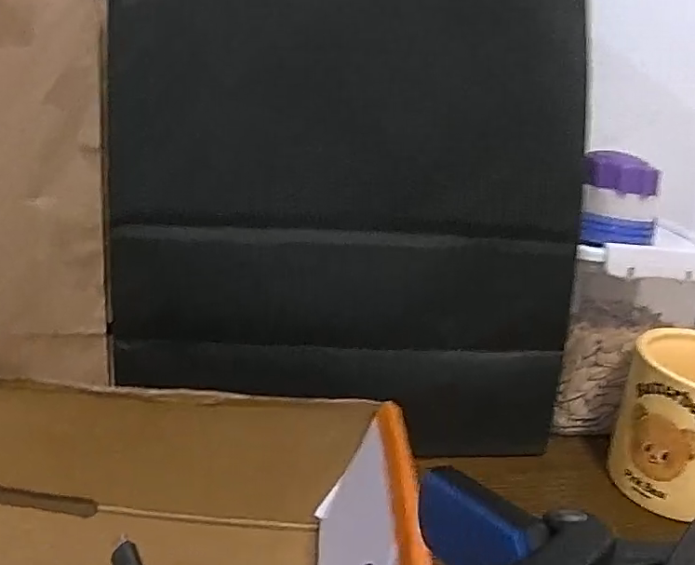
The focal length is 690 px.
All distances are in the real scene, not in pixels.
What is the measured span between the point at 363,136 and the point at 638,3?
269 millimetres

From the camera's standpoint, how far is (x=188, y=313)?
1.186ft

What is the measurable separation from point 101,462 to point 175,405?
1.99 inches

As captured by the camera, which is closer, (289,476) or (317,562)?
(317,562)

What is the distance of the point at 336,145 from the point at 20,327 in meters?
0.220

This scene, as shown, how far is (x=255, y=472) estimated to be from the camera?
306mm

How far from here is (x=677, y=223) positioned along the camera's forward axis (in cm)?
50.2

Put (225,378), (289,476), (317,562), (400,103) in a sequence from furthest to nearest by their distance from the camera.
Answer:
(225,378), (400,103), (289,476), (317,562)

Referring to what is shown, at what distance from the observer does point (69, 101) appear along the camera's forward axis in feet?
1.238

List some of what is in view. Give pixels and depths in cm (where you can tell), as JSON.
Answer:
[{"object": "black paper bag", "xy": [344, 157], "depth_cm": 34.8}, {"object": "yellow bear mug", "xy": [688, 435], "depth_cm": 32.3}, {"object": "box", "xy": [407, 511]}, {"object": "lidded jar", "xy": [637, 323], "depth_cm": 39.4}]

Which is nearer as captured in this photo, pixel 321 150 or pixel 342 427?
pixel 342 427

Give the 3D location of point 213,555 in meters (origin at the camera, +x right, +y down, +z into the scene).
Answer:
(-0.057, 0.123, 0.290)

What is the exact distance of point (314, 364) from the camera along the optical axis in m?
0.374

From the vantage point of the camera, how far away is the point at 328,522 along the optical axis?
298 mm

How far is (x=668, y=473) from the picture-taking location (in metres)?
0.332

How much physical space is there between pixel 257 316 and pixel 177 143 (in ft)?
0.328

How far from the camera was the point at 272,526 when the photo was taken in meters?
0.312

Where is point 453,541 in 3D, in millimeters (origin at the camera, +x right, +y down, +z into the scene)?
(21, 46, 119)
